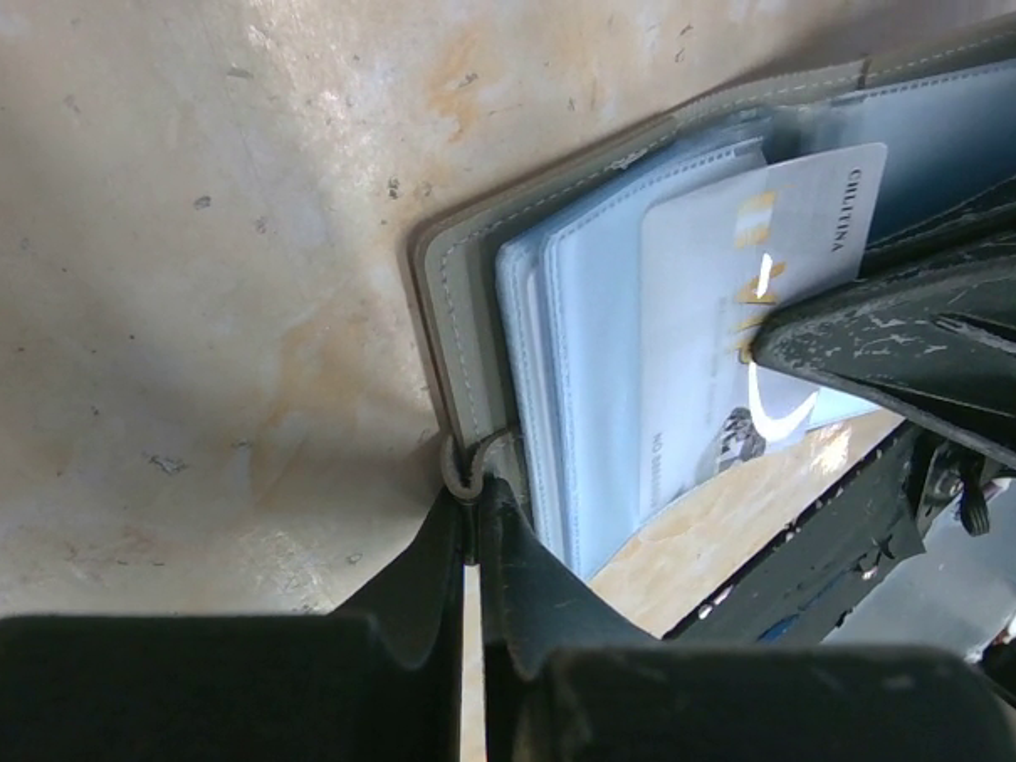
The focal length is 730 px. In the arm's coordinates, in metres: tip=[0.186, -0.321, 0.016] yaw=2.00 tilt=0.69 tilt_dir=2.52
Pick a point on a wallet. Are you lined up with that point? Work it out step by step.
Wallet: at (526, 259)
Where the gripper would land, going straight down: (465, 486)
Error right in the picture: about 0.004 m
Error up in the picture: about 0.053 m
Picture right, in the arm's axes = (cos(yaw), sin(yaw)) = (cos(2.00), sin(2.00)) = (-0.416, 0.909)
Picture up, in the arm's axes = (-sin(yaw), cos(yaw)) = (-0.909, -0.416)
Move = error right * picture right + error up * picture up = 0.004 * (-0.416, 0.909) + 0.053 * (-0.909, -0.416) = (-0.050, -0.018) m
Goal = tip + move = (0.186, -0.321) + (-0.050, -0.018) = (0.136, -0.339) m
Distance to move = sqrt((-0.050)^2 + (-0.018)^2) = 0.053 m
Lined up (within 0.02 m)? 0.053 >= 0.02, so no
